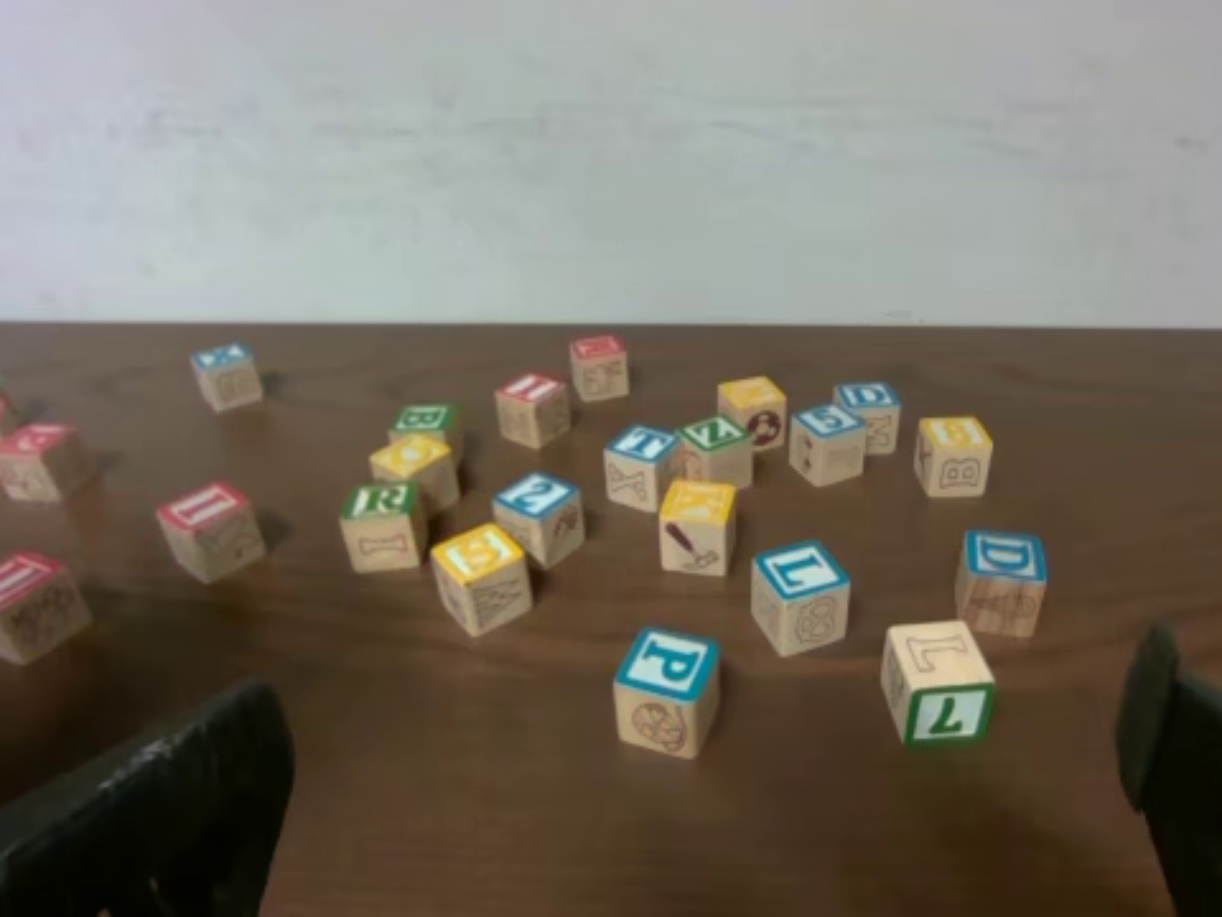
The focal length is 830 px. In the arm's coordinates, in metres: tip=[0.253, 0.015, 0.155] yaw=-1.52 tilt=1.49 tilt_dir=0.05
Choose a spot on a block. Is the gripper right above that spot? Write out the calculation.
Block: pixel (665, 689)
Spot straight below the gripper: below the picture
Offset right in the picture ≈ -0.018 m
Offset up in the picture ≈ 0.140 m
Picture right, in the arm's axes = (cos(yaw), sin(yaw)) = (cos(-1.52), sin(-1.52)) = (0.051, -0.999)
Picture up, in the arm's axes = (-sin(yaw), cos(yaw)) = (0.999, 0.051)
Move = offset right × picture right + offset up × picture up = -0.018 × (0.051, -0.999) + 0.140 × (0.999, 0.051) = (0.139, 0.025) m
Goal = tip + move = (0.253, 0.015) + (0.139, 0.025) = (0.392, 0.040) m
Length of the move = √(0.139² + 0.025²) = 0.141 m
Lined up (within 0.02 m)? 0.141 ≥ 0.02, so no
